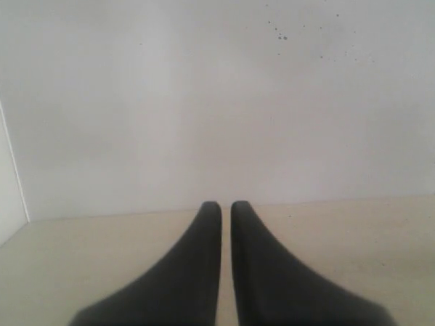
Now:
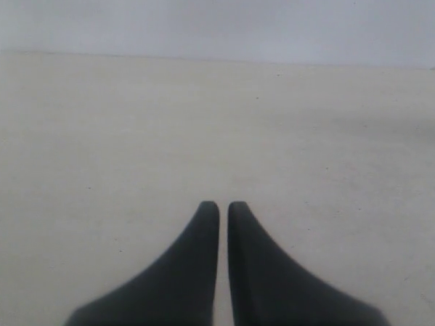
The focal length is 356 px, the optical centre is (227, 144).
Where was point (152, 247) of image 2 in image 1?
out of view
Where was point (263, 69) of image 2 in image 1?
[272, 211]
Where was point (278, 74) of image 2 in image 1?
[287, 215]
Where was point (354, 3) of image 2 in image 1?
[345, 148]
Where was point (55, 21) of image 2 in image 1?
[83, 188]
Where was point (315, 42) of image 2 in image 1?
[317, 183]
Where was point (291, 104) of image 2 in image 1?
[304, 246]
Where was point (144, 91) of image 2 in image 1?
[163, 247]
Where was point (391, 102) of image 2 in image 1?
[401, 236]
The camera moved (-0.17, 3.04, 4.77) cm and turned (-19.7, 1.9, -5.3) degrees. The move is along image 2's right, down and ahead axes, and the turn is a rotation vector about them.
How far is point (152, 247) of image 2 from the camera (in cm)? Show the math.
In image 1: out of view, so can't triangulate
Estimated depth ≈ 31.0 cm
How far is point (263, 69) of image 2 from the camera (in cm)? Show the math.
In image 1: (272, 211)
Lens distortion: small
With the camera's turn undone = (272, 211) rotated by (19.7, -1.9, 5.3) degrees = (259, 91)
Parallax in y = 91 − 69 = 22 px
Pixels from centre = 91 − 144 = -53 px
Depth = (focal length × move down − pixels from centre × move ahead) / parallax = (356 × 3.04 − (-53) × 4.77) / 22 = (1082.24 − (-252.81)) / 22 = 1335.05 / 22 = 60.7 cm
